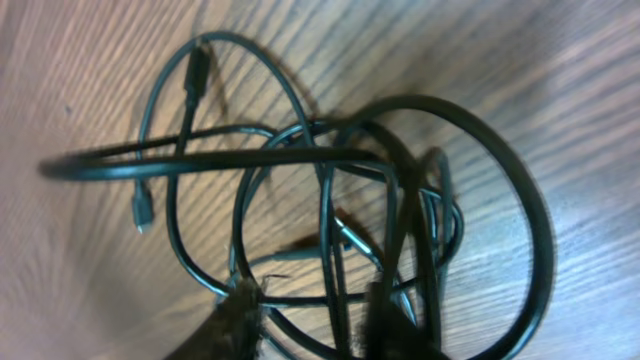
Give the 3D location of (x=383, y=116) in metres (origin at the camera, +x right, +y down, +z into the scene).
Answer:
(0.032, -0.029, 0.155)

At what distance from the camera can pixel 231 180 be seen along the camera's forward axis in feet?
0.655

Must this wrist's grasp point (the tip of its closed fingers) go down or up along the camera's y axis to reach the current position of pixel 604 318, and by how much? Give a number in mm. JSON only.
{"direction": "down", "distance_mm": 36}

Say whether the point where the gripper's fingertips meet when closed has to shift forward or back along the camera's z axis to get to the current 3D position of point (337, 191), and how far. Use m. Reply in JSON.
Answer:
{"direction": "forward", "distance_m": 0.085}

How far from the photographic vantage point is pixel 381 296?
82 mm

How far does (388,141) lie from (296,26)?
0.068 m

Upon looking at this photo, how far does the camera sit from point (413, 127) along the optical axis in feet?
0.502

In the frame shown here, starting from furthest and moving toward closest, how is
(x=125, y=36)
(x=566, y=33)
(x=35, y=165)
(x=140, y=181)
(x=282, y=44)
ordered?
(x=35, y=165) → (x=140, y=181) → (x=125, y=36) → (x=282, y=44) → (x=566, y=33)

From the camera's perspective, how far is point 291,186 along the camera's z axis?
0.188m

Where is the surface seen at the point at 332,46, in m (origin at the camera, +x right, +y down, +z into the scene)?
(0.007, -0.061, 0.149)

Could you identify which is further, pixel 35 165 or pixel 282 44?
pixel 35 165

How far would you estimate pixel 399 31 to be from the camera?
0.453 feet

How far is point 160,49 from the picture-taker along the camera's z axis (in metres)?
0.177

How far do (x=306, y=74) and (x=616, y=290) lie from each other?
0.183 metres

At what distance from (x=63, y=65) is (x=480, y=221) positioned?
262 millimetres

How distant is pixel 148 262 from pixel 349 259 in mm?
170

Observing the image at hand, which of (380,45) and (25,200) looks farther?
(25,200)

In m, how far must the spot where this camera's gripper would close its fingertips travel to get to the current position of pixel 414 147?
0.093

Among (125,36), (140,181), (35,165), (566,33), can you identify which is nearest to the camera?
(566,33)

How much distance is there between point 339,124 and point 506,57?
76 millimetres

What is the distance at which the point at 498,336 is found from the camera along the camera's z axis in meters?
0.187

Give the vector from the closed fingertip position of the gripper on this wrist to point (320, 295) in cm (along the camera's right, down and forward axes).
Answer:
(0.2, 4.3, 12.1)

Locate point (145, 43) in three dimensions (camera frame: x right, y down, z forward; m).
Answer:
(-0.095, -0.075, 0.178)

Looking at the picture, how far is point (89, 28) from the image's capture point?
7.28 inches

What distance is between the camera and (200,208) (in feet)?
0.714

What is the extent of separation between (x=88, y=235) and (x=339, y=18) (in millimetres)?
267

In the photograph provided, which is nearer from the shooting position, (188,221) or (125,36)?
(125,36)
